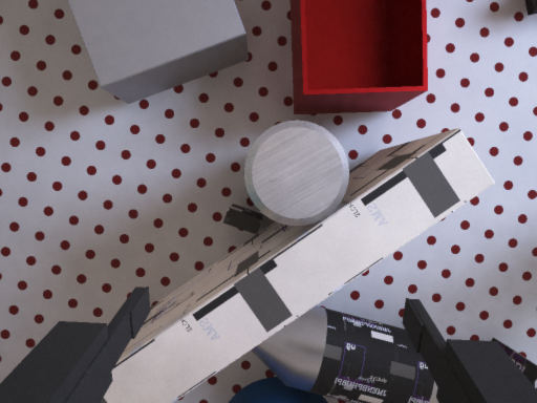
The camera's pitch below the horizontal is 87 deg.
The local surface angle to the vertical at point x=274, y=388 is 0 deg.
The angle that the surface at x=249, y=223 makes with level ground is 1 deg.
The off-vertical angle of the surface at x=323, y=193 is 90 deg.
